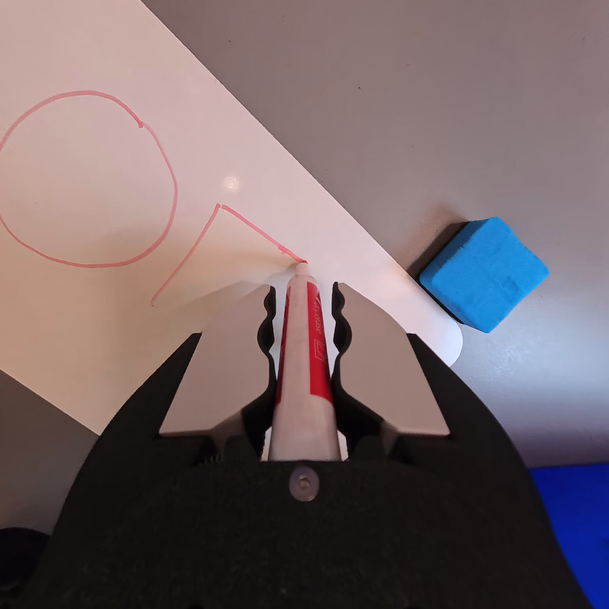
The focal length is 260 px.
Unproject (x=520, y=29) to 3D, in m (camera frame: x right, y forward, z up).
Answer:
(0.115, 0.136, 0.146)

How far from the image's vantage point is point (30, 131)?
0.14 meters

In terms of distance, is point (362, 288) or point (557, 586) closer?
point (557, 586)

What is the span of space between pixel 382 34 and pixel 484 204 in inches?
4.29

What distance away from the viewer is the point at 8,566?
0.19 metres

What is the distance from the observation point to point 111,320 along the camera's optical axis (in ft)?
0.55

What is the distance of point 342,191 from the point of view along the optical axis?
15.3 centimetres

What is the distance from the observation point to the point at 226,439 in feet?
0.21

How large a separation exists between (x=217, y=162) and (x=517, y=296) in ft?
0.62

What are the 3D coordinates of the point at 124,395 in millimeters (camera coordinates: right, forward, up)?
(-128, 181, -64)

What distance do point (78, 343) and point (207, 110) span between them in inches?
6.67

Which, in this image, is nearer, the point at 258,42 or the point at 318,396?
the point at 318,396

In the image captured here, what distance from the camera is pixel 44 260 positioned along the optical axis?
0.525ft

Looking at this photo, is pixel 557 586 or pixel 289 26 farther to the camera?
pixel 289 26

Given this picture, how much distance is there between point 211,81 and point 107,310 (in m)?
0.15

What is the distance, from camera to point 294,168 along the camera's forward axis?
0.492 feet

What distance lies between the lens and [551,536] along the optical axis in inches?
1.81

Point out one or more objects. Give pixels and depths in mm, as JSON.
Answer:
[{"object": "board", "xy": [254, 171], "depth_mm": 150}]
